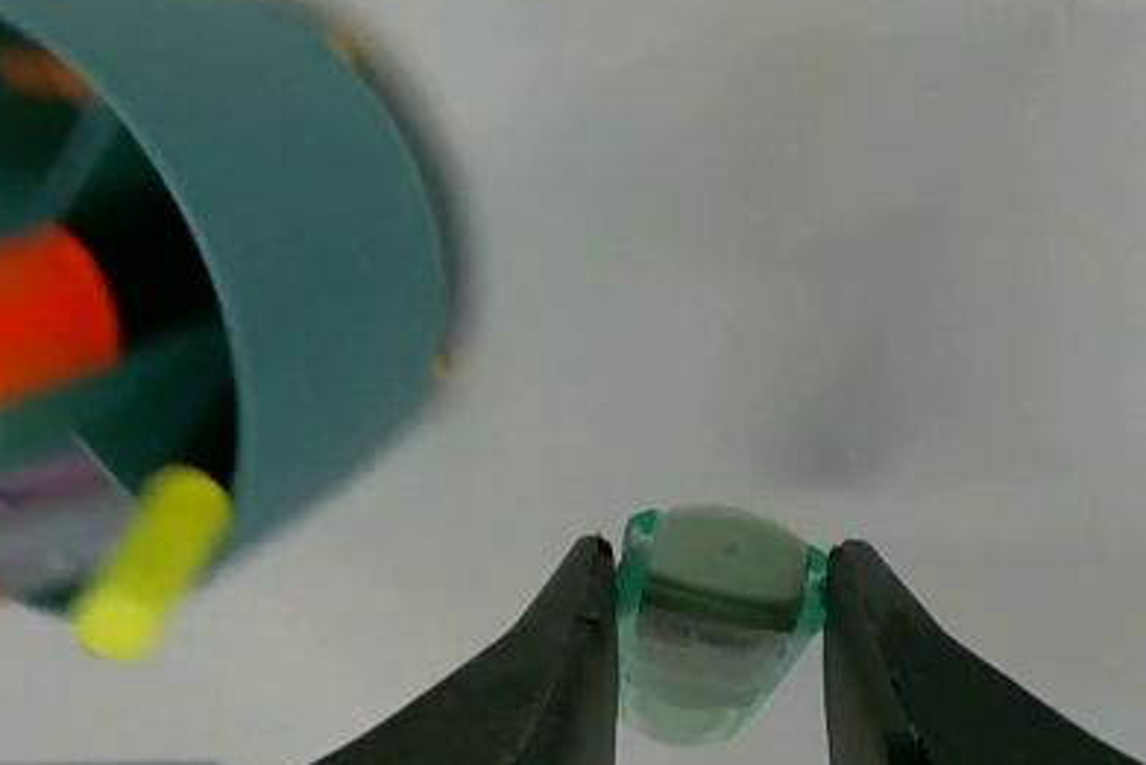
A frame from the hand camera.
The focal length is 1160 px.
Operator: Is the yellow-capped pen near (183, 517) more than 30 mm wide, edge to edge?
Robot: No.
Operator: Could you work out the distance between the yellow-capped pen near (183, 517) and the pale green marker near (716, 584)? Answer in a sentence.
Robot: From the yellow-capped pen near (183, 517) to the pale green marker near (716, 584) it is 145 mm.
Operator: Length of the yellow-capped pen near (183, 517)? Answer in a sentence.
Robot: Tip to tip, the yellow-capped pen near (183, 517) measures about 40 mm.
Operator: What is the depth value of the pale green marker? Answer in a sentence.
Robot: Relative to the camera, the pale green marker sits at a depth of 142 mm.
